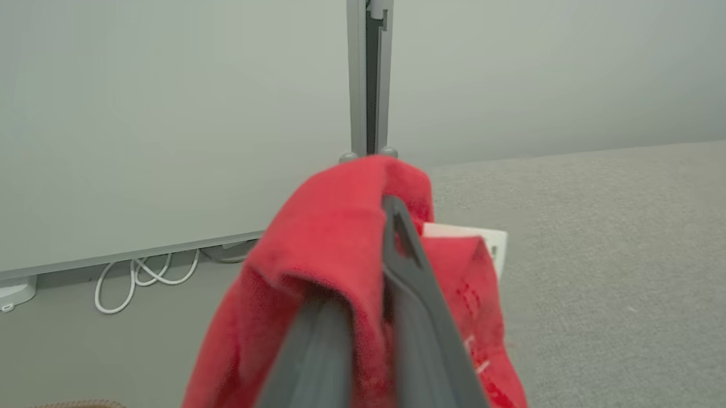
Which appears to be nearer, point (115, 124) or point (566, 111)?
point (115, 124)

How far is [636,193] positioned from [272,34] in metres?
0.543

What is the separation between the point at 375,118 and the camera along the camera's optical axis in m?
0.734

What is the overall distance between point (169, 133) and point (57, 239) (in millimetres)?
312

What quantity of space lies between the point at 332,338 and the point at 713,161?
656 millimetres

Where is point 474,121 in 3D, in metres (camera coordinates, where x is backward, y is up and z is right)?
(-0.774, 0.166, 0.223)

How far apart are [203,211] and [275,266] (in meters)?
0.750

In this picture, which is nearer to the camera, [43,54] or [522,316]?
[522,316]

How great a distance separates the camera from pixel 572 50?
2.332 feet

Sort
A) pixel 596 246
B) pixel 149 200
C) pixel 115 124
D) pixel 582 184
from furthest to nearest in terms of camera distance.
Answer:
pixel 149 200, pixel 115 124, pixel 582 184, pixel 596 246

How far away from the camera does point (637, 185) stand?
0.449m

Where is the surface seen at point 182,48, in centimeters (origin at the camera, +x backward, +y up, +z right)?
(-58.2, 23.2, -27.0)

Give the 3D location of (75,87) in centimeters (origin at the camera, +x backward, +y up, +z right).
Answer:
(-58.2, 17.3, -42.9)

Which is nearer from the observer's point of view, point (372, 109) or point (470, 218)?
point (470, 218)

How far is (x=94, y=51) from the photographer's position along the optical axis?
1.832ft

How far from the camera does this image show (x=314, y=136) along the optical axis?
0.721 m

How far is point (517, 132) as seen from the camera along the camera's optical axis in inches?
31.83

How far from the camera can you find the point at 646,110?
2.740 ft

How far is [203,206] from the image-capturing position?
29.89 inches

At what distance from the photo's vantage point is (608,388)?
0.262 m

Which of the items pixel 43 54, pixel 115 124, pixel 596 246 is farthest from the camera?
pixel 115 124

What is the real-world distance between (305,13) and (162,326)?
1.997 ft

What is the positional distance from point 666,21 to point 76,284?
1.289 m
